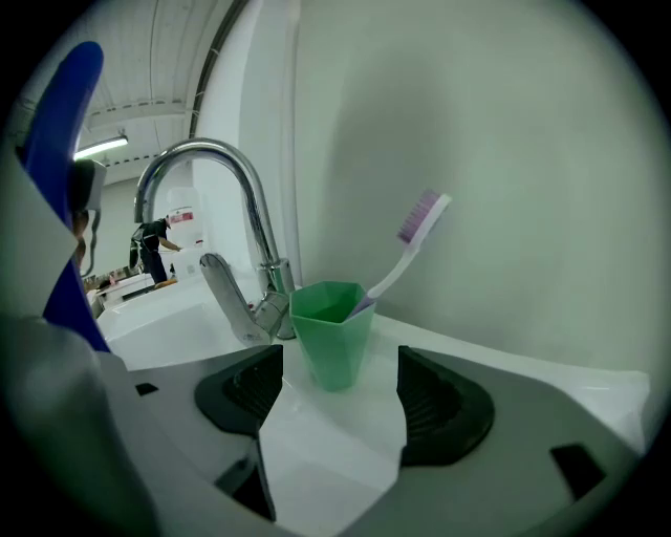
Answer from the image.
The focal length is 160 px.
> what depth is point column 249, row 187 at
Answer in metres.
0.148m
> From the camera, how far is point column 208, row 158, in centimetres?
11.7cm
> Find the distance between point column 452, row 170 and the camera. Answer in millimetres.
196mm
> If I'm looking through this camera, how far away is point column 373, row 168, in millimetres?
279mm
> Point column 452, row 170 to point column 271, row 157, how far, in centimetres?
44.3cm
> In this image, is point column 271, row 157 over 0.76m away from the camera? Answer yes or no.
No
